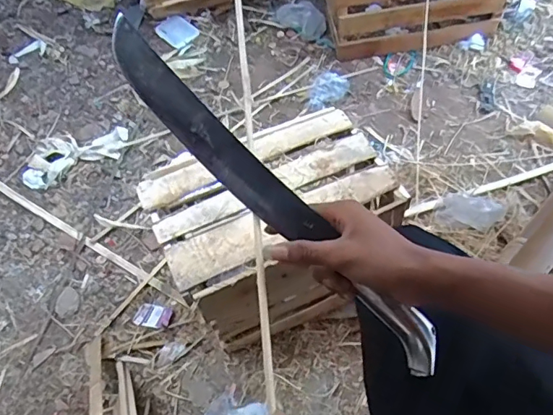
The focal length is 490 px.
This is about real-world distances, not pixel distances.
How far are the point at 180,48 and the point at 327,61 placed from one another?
601 millimetres

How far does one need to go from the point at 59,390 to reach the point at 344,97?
4.244ft

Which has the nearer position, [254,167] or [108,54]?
[254,167]

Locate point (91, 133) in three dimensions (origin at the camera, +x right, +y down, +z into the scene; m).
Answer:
(-0.661, -0.265, 1.770)

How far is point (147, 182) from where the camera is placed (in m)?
1.096

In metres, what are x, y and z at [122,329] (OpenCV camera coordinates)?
(-0.421, 0.333, 1.355)

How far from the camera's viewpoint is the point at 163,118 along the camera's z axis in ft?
1.415

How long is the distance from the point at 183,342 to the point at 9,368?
1.548 ft

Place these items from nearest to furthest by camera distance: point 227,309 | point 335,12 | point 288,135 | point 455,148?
point 227,309
point 288,135
point 455,148
point 335,12

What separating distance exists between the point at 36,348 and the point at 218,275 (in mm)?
701

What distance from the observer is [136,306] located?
1391 mm

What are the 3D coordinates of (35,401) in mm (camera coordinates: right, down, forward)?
(-617, 497, 1272)

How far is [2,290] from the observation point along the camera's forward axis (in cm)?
145.1

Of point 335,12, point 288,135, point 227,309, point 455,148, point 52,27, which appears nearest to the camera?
point 227,309

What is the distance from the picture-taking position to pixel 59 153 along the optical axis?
1.681 meters

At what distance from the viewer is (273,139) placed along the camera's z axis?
1.157 meters

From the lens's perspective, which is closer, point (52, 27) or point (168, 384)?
point (168, 384)

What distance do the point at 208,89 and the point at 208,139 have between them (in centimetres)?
147.8

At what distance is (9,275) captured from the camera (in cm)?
147.5

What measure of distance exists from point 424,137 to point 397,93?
0.231m

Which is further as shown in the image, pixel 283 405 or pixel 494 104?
pixel 494 104

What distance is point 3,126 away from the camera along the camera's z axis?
1810 mm

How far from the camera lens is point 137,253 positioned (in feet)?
4.870
